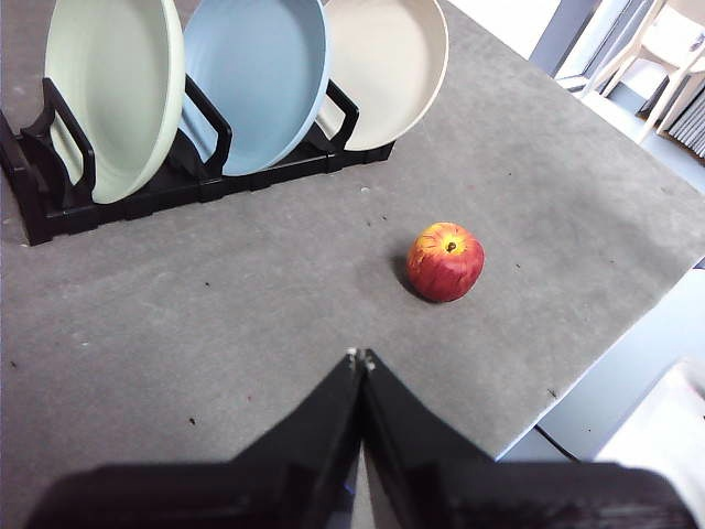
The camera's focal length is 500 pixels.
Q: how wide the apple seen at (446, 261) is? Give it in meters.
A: 0.069 meters
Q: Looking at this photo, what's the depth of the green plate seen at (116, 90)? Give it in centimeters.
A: 42.8 centimeters
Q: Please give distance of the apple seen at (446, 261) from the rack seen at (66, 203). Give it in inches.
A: 12.8 inches
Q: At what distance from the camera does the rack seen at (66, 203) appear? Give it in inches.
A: 16.2 inches
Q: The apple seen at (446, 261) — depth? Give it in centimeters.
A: 45.8 centimeters
